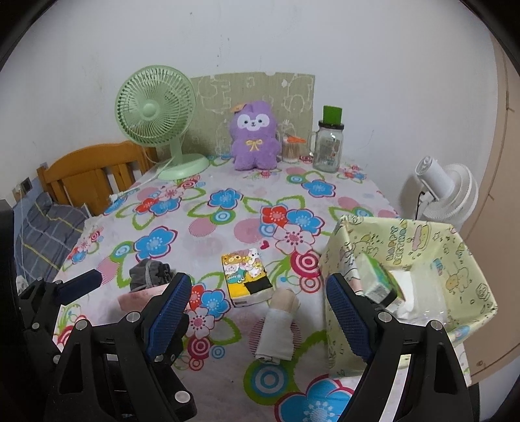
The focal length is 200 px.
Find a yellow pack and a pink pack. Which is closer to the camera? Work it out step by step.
Yellow pack: pixel (249, 276), depth: about 24.0 cm
Pink pack: pixel (136, 299), depth: about 20.0 cm
Depths: 20.0 < 24.0
Answer: pink pack
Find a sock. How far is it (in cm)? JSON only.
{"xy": [279, 325], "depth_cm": 19.5}
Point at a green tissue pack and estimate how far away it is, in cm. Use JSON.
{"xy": [377, 279], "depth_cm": 16.8}
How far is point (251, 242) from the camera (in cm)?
32.1
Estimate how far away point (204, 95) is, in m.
0.537
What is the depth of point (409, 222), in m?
0.195
